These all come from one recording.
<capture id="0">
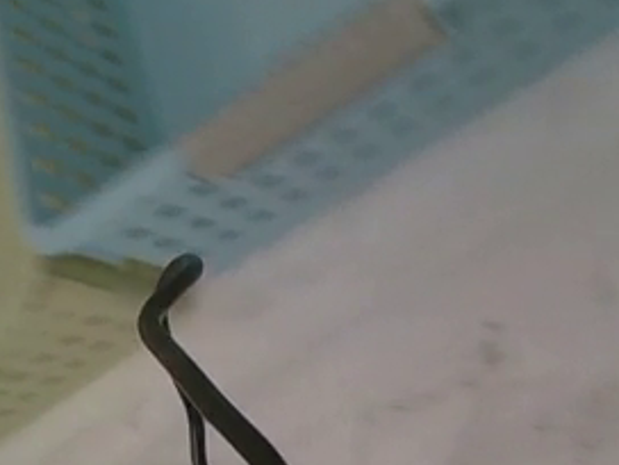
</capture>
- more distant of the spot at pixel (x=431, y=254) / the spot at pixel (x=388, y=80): The spot at pixel (x=431, y=254)
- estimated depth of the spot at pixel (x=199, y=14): 38.9cm
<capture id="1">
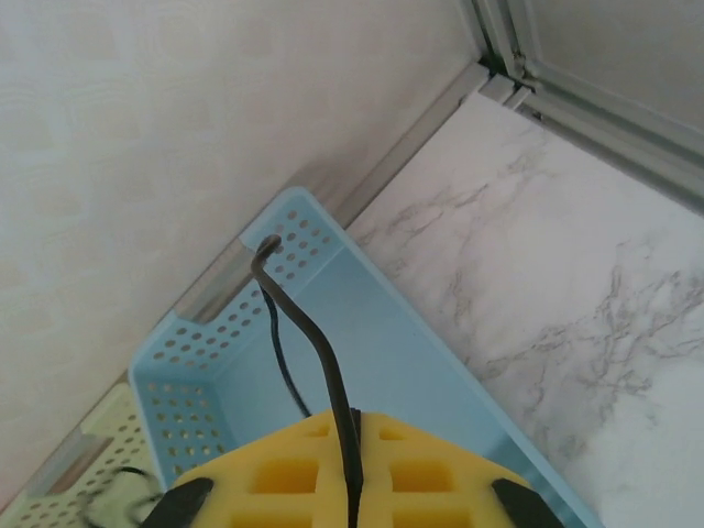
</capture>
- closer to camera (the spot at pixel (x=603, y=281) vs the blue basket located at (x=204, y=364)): The spot at pixel (x=603, y=281)
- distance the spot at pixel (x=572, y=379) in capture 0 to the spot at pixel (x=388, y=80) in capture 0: 10.3cm
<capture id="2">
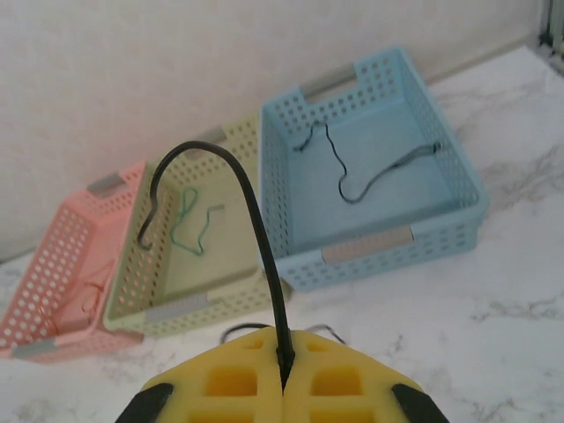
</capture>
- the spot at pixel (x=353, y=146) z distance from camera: 49.4cm
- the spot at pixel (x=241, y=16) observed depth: 45.0cm
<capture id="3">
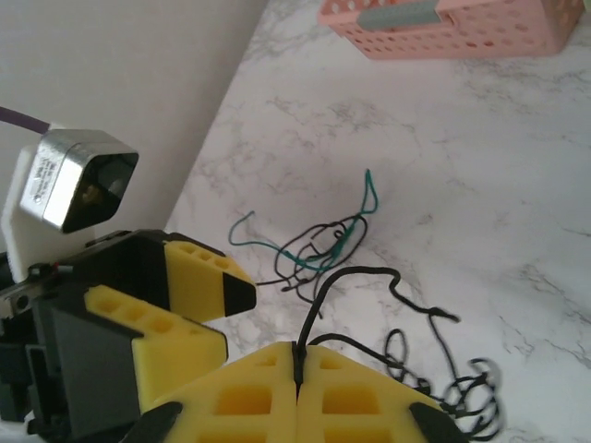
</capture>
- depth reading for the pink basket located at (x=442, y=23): 26.6cm
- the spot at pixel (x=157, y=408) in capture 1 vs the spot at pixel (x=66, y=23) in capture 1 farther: The spot at pixel (x=157, y=408) in capture 1
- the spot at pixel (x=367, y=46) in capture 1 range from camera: 33.0cm
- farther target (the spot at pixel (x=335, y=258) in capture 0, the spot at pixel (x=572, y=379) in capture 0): The spot at pixel (x=335, y=258) in capture 0
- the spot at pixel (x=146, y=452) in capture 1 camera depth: 41.0cm
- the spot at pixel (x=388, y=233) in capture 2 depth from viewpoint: 29.6cm
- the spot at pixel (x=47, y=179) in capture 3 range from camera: 15.8cm
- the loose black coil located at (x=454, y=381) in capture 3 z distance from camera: 24.7cm
